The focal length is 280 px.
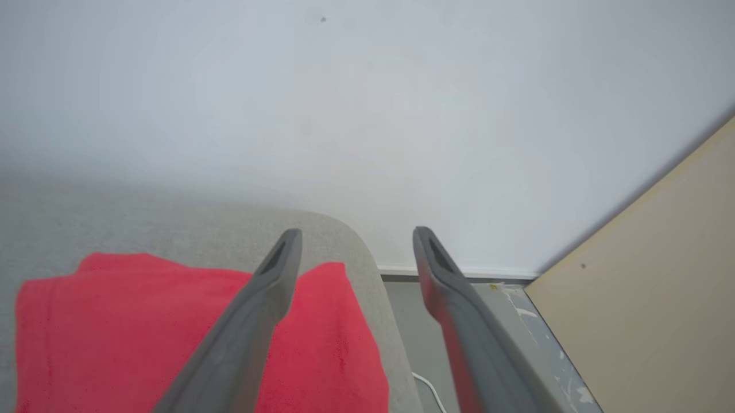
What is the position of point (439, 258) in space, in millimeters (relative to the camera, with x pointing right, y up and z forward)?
(25, -10, 97)

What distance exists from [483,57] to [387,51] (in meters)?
0.14

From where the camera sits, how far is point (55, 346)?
160mm

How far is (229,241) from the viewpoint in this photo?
0.882 feet

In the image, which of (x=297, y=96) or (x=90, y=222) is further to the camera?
(x=297, y=96)

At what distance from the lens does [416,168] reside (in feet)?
1.73

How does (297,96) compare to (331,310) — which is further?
(297,96)

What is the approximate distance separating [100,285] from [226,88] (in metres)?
0.29

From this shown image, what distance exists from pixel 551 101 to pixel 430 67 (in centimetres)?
23.5

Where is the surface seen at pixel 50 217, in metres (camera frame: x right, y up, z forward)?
(-0.251, 0.008, 0.211)

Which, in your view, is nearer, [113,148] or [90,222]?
[90,222]

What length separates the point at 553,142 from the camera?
1.775 feet

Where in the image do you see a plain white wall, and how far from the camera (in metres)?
(367, 103), 0.426 metres

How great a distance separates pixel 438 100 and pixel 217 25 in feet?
1.03

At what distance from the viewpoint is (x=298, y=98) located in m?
0.40

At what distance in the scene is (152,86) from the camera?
352mm

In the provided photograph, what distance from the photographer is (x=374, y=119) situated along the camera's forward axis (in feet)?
1.47

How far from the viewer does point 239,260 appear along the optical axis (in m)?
0.26
